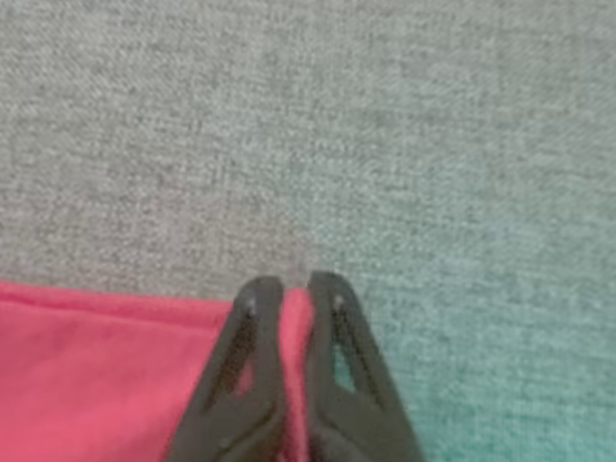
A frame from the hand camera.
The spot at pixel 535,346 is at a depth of 4.0in.
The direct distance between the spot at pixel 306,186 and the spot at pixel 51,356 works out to 1.7in.
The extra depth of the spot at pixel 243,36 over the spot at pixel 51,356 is 0.8in.
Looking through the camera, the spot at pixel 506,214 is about 4.3in away.
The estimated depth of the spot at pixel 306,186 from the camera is 4.3in.
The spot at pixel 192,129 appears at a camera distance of 4.4in.
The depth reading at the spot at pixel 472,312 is 4.1in.
